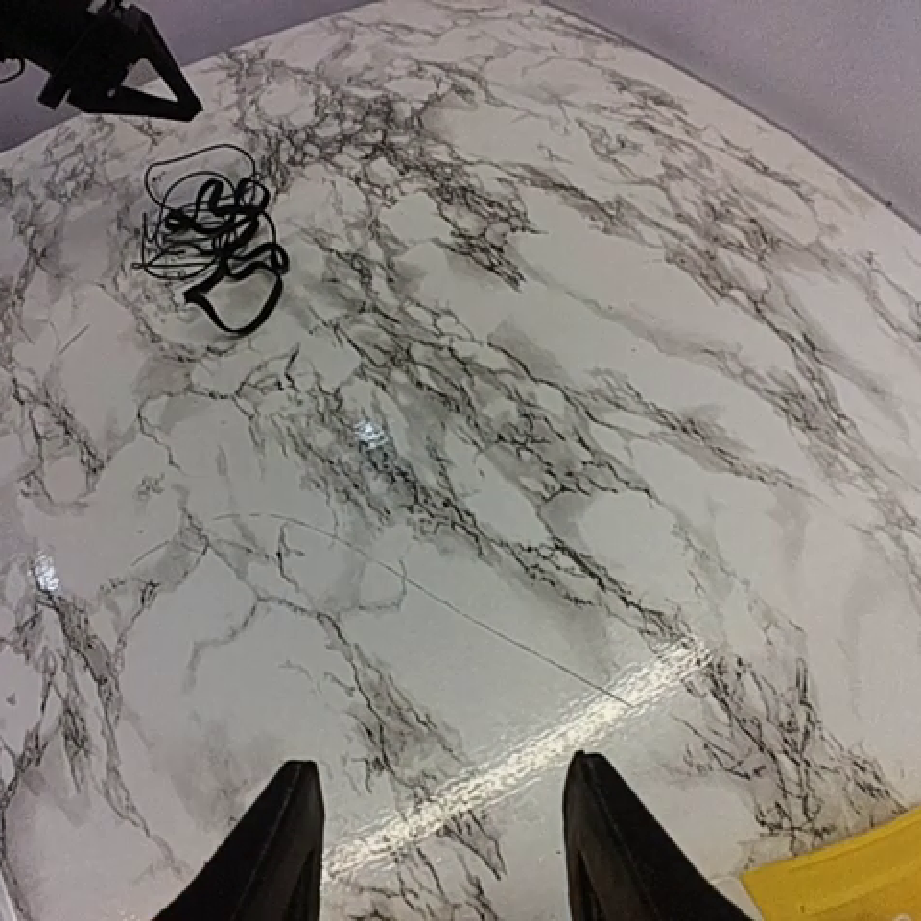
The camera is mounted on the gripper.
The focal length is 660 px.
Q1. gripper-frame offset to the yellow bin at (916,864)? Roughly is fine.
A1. right by 17 cm / down by 12 cm / forward by 2 cm

